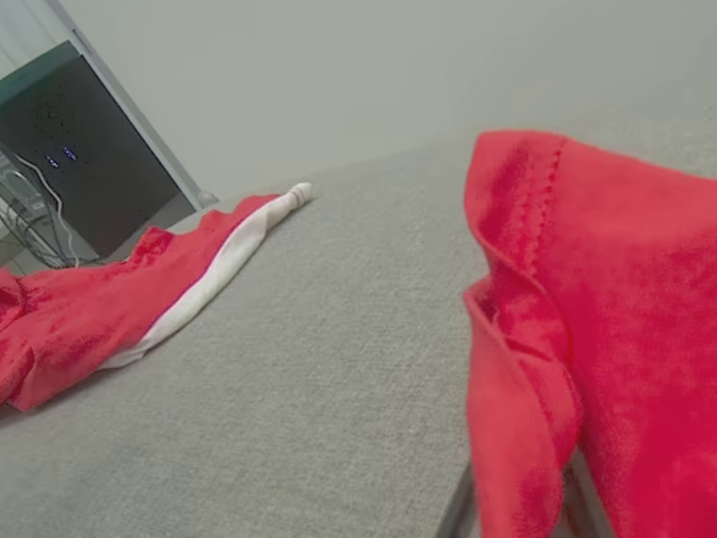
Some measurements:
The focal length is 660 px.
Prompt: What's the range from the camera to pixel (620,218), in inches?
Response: Maybe 4 inches.

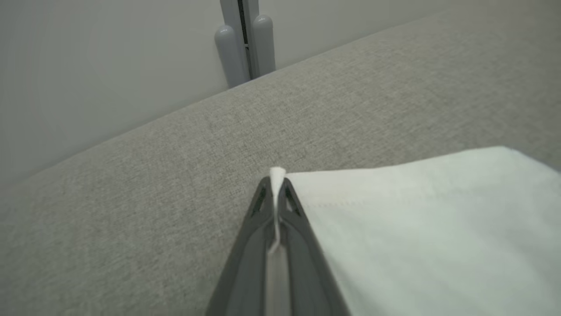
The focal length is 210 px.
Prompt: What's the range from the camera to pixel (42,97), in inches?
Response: Maybe 9 inches.

